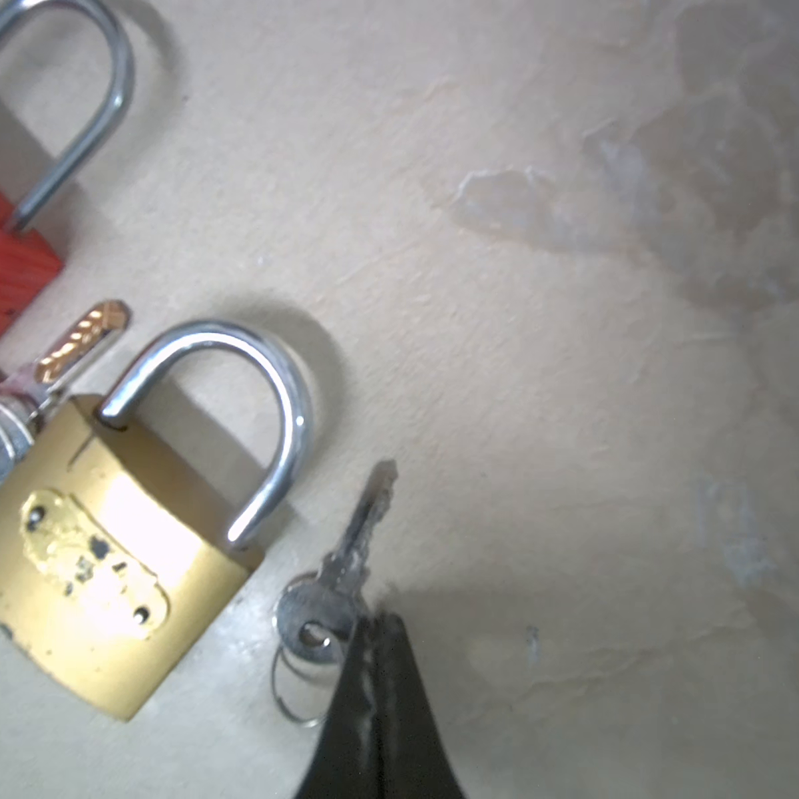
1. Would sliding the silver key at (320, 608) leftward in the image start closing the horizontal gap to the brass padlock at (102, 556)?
Yes.
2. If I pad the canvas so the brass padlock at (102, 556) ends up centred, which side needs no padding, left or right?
Right.
